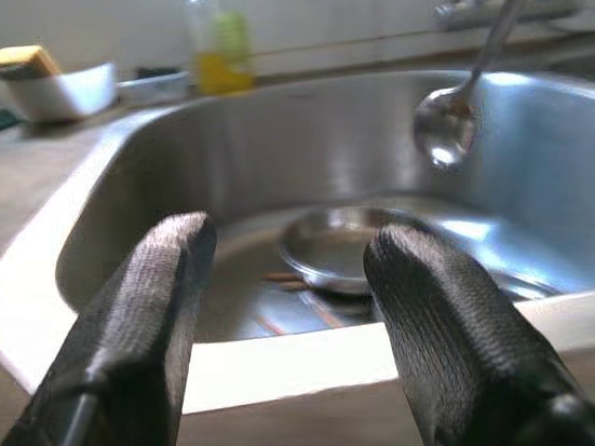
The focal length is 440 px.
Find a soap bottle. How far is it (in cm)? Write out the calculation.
Position in the image: (216, 19)
Edges: (189, 17), (239, 10)
Size in pixels = √((239 − 189)² + (17 − 10)²) = 50 px
Real size ≈ 6.1 cm
Depth = focal length × real size / size in pixels = 440 × 6.1 / 50 = 53.7 cm
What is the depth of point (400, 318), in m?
0.086
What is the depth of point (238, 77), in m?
0.548
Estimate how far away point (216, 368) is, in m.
0.148
